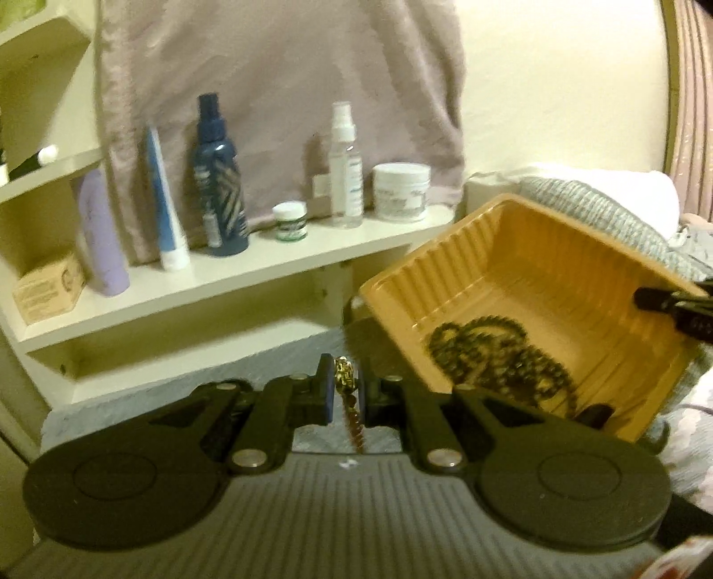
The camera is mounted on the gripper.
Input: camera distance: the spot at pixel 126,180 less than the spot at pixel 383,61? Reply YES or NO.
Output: YES.
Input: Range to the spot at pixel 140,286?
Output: 25.8cm.
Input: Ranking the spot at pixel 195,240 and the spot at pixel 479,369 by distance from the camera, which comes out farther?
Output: The spot at pixel 195,240.
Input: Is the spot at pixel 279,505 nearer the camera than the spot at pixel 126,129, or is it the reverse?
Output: The spot at pixel 279,505.
